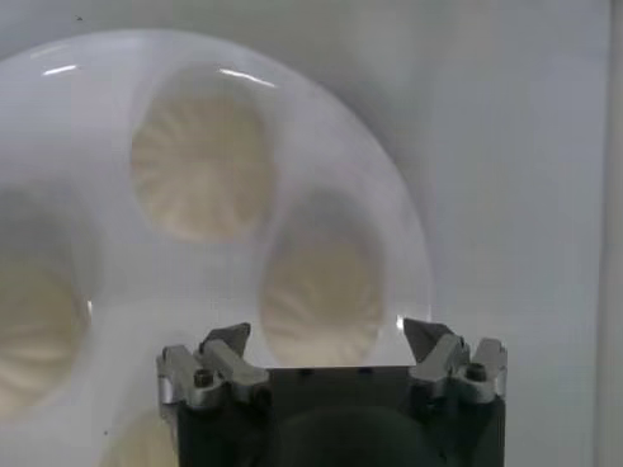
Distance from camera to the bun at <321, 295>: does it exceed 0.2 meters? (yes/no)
yes

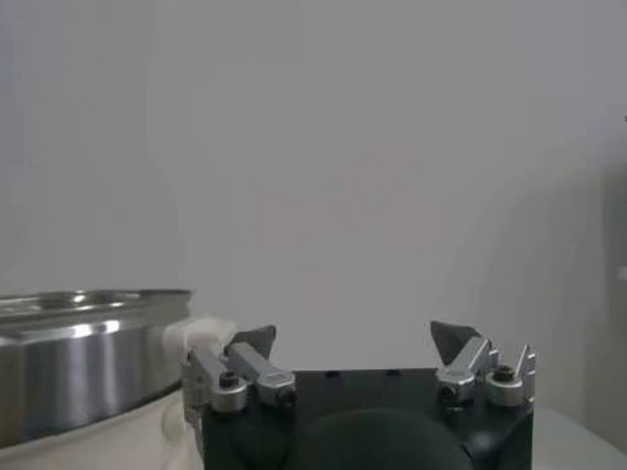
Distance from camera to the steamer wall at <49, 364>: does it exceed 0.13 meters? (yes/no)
yes

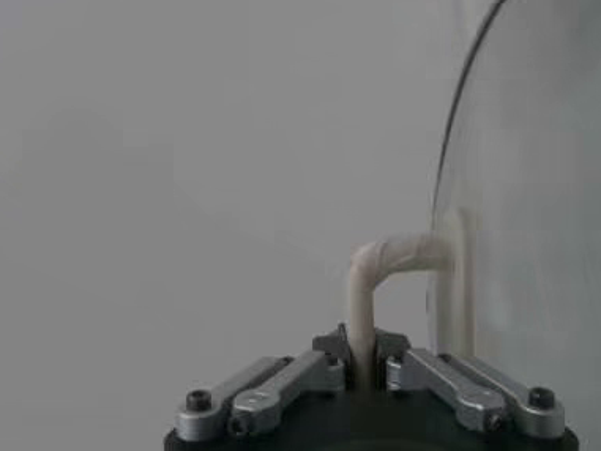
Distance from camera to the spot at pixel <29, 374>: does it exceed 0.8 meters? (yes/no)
no

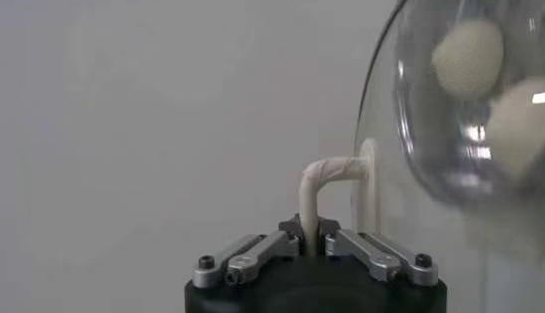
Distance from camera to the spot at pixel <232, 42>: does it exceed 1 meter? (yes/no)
no

